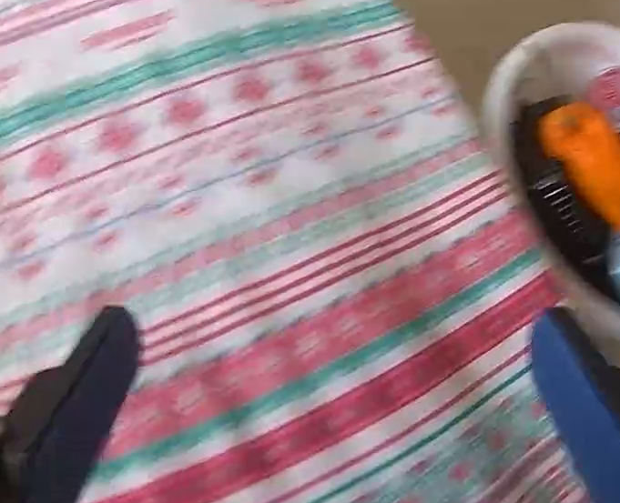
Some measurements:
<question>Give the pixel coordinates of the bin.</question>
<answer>(504, 103)</answer>
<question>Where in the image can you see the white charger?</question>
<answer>no white charger in this image</answer>
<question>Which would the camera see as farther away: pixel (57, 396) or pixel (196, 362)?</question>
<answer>pixel (196, 362)</answer>
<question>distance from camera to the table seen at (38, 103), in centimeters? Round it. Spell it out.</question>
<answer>twenty centimetres</answer>
